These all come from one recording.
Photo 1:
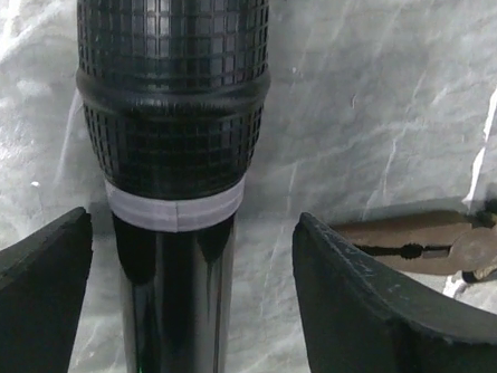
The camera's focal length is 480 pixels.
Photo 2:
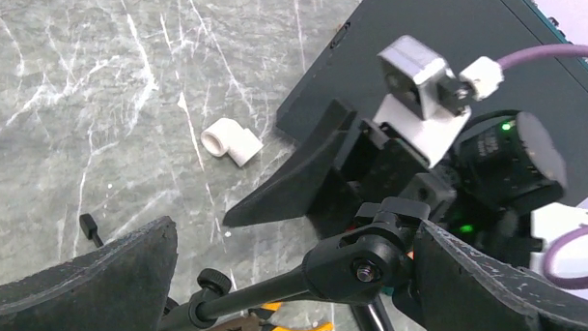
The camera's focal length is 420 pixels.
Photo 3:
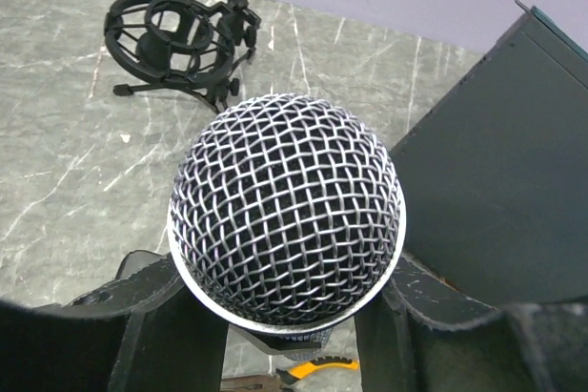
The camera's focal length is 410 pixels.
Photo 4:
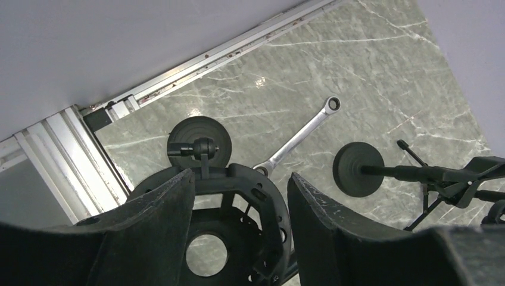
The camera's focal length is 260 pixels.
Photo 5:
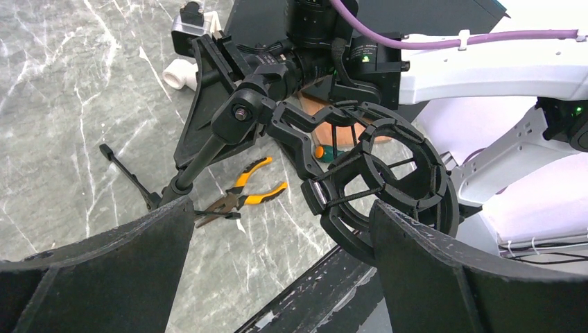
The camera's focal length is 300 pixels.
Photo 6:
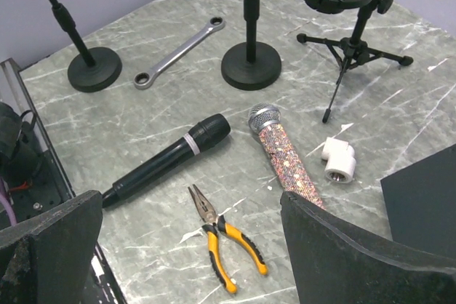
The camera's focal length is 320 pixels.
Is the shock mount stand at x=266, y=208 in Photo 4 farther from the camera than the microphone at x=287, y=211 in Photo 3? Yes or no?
Yes.

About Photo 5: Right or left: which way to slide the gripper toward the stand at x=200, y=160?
Left.

